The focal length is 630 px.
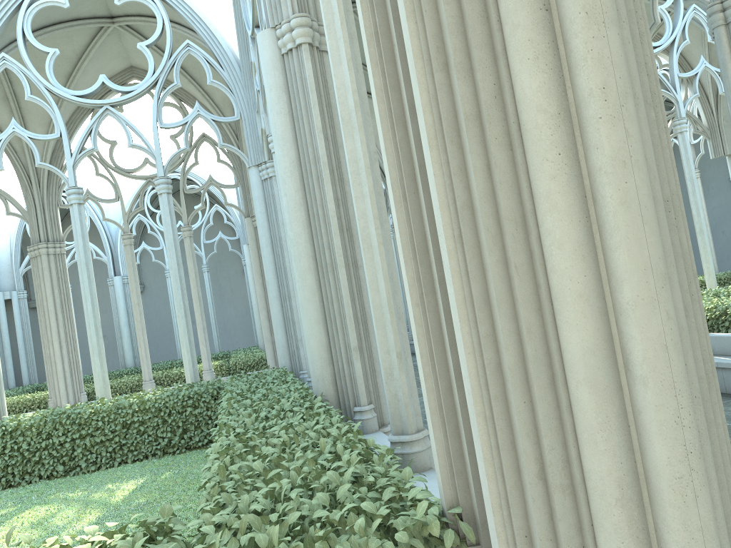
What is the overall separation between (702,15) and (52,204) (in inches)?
536

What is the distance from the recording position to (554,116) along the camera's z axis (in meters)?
1.47

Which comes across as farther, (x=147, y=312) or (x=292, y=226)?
(x=147, y=312)

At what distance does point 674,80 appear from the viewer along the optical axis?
38.0 ft

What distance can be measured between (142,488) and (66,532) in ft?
4.06

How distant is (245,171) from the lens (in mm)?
14371

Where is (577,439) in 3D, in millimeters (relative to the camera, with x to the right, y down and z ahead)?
(496, 386, 1477)

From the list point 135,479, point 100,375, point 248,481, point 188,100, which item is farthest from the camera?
point 188,100

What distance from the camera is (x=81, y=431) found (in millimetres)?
8228

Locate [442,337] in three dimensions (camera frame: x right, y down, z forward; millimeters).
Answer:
(240, 197, 1976)

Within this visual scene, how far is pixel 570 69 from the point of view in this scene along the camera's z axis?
1.46 meters

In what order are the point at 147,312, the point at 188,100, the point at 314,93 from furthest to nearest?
the point at 147,312
the point at 188,100
the point at 314,93

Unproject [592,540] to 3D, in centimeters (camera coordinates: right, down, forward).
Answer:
(53, 62, 147)

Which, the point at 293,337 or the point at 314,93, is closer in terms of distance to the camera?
the point at 314,93

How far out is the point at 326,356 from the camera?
5.25m

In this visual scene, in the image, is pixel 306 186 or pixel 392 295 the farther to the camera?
pixel 306 186

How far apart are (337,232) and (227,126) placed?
9.89 m

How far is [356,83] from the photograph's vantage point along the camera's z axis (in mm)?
3825

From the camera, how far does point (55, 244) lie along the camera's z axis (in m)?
13.5

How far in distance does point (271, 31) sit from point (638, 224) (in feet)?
15.4

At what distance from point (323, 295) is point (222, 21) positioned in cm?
766

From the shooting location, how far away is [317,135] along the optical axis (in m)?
5.20

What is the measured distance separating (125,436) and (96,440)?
372 mm
